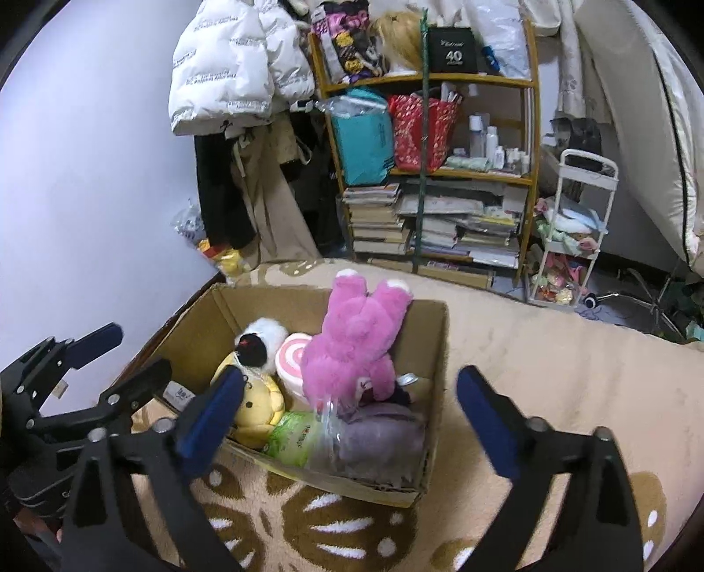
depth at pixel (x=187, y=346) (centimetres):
24
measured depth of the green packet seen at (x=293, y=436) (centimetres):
19
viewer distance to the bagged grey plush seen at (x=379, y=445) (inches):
7
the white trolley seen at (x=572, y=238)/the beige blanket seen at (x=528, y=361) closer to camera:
beige blanket
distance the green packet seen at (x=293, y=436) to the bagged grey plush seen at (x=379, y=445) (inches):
3
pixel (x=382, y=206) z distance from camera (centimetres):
92
